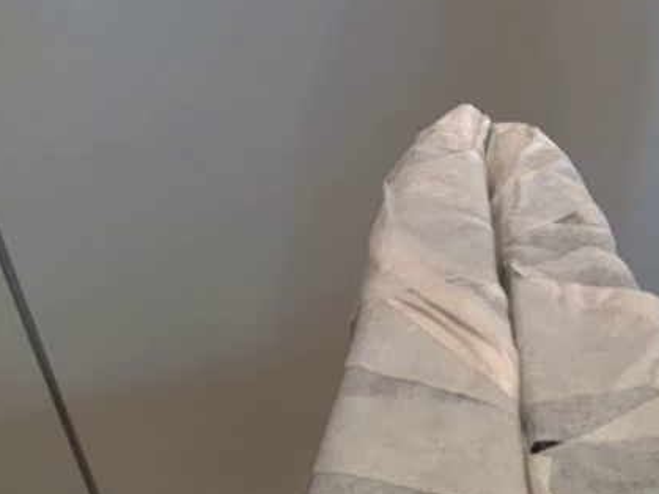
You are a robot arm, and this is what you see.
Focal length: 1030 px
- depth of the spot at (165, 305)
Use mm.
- 489 mm from the camera.
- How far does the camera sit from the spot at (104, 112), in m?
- About 0.405 m from the camera.
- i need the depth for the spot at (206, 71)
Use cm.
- 41.0 cm from the camera.
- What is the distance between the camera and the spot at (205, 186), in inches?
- 17.7 in, roughly.
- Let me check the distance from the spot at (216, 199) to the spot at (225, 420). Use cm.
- Somewhere around 15.8 cm.
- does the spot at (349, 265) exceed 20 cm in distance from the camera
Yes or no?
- Yes
